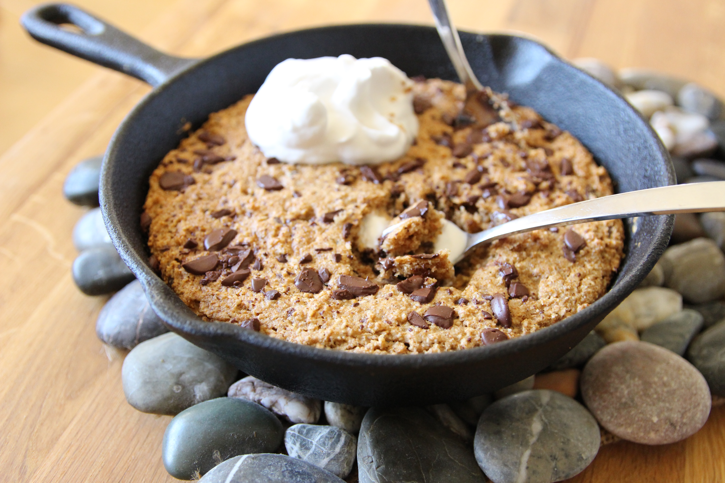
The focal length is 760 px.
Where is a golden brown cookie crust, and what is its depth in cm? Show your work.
Pixel: (402, 184)
Endpoints: (151, 235), (619, 224)
Size in pixels = √((619 - 151)² + (235 - 224)²) = 468 px
Physical size ≈ 14.1 cm
Distance = focal length · physical size / size in pixels = 760 · 14.1 / 468 = 22.9 cm
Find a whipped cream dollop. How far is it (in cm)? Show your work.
Pixel: (333, 111)
Endpoints: (246, 115), (412, 109)
Size in pixels = √((412 - 246)² + (115 - 109)²) = 166 px
Physical size ≈ 5.4 cm
Distance = focal length · physical size / size in pixels = 760 · 5.4 / 166 = 24.7 cm
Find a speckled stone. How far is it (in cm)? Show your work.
Pixel: (644, 392)
Endpoints: (582, 372), (708, 414)
Size in pixels = √((708 - 582)² + (414 - 372)²) = 133 px
Physical size ≈ 3.8 cm
Distance = focal length · physical size / size in pixels = 760 · 3.8 / 133 = 21.7 cm
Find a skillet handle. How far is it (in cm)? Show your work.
Pixel: (100, 43)
Endpoints: (23, 14), (178, 72)
Size in pixels = √((178 - 23)² + (72 - 14)²) = 165 px
Physical size ≈ 5.8 cm
Distance = focal length · physical size / size in pixels = 760 · 5.8 / 165 = 26.7 cm
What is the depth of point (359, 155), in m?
0.243
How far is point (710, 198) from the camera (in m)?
0.180
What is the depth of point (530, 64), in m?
0.271
